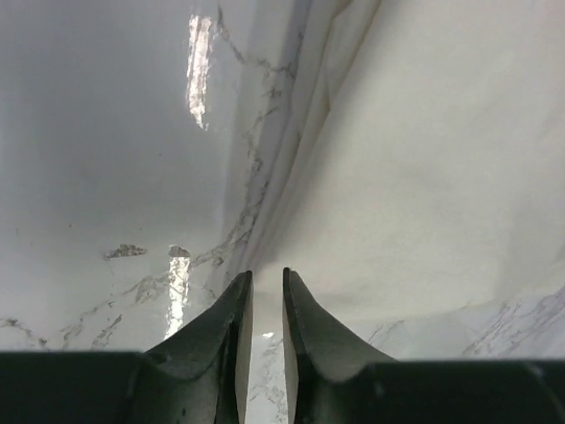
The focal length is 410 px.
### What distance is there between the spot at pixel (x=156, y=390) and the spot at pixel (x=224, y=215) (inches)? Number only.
4.9

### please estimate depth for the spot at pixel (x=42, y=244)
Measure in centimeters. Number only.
13.1

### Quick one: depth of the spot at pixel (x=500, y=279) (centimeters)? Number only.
22.6

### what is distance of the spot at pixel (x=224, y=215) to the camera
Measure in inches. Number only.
6.2

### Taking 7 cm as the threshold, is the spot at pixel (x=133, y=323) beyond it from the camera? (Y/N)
Y

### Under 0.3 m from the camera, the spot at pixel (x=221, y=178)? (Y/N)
Y

